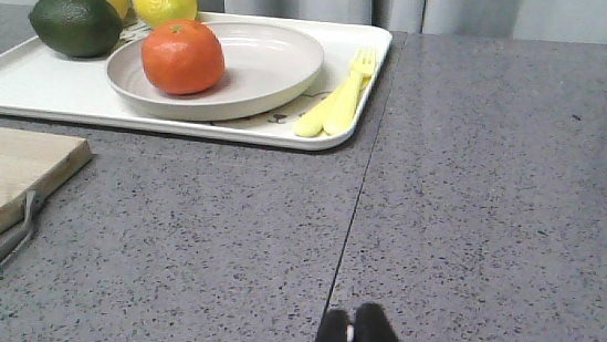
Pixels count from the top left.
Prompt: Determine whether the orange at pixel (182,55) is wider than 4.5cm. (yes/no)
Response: yes

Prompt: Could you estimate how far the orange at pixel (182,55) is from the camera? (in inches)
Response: That's 18.4in.

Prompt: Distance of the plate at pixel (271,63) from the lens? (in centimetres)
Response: Roughly 57.3cm from the viewpoint.

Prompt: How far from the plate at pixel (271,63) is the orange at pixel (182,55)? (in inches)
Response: Looks like 4.9in.

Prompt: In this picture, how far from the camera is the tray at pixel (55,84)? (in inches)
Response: Its depth is about 20.8in.

